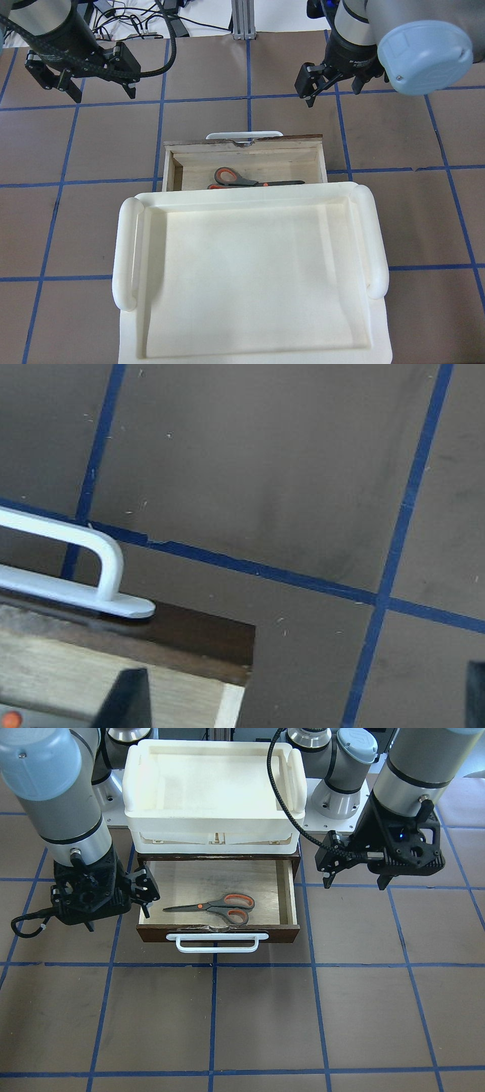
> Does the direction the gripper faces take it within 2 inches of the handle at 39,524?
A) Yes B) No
B
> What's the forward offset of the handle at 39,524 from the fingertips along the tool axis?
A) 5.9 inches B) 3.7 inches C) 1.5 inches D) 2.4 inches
B
